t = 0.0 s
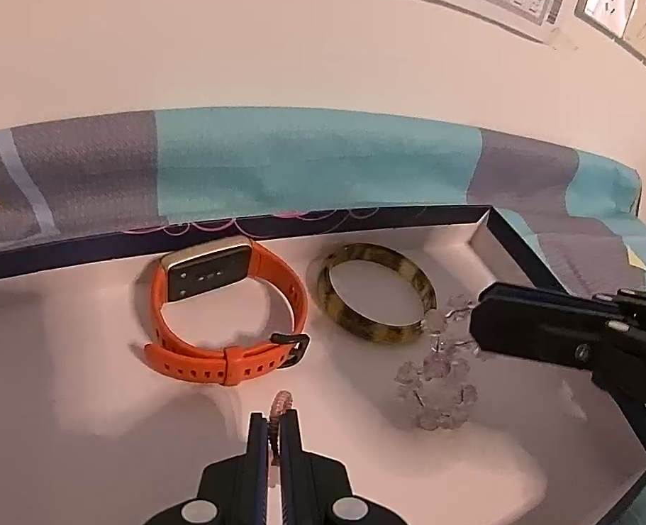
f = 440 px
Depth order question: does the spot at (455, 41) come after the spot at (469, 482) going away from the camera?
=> Yes.
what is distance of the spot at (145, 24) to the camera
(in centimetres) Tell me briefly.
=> 19.9 cm or so.
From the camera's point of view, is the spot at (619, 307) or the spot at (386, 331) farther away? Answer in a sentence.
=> The spot at (386, 331) is further away.
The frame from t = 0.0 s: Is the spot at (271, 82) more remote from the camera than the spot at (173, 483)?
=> Yes.
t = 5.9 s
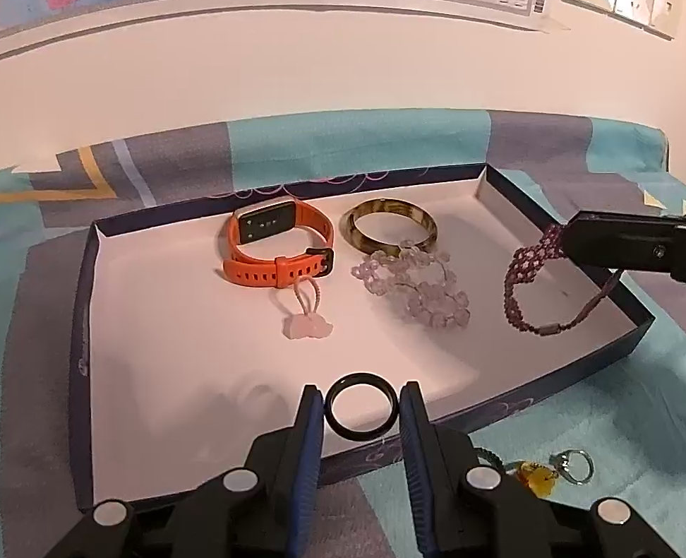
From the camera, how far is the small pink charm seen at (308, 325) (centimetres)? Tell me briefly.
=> Depth: 22.1 cm.
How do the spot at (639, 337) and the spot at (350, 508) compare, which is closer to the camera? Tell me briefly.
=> The spot at (350, 508), it seems.
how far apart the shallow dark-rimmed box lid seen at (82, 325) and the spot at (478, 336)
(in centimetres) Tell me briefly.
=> Around 21.0 cm, point to point.
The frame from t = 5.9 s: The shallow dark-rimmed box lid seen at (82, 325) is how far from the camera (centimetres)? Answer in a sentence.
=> The depth is 18.7 cm.
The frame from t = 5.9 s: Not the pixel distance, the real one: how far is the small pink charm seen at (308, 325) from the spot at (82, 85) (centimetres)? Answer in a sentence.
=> I get 25.6 cm.
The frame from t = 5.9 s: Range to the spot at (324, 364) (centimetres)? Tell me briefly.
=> Close to 21.1 cm.
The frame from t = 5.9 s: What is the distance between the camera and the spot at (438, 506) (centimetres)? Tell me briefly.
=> Close to 7.2 cm.
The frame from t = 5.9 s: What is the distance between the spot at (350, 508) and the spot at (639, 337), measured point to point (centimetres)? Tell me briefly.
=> approx 18.9 cm
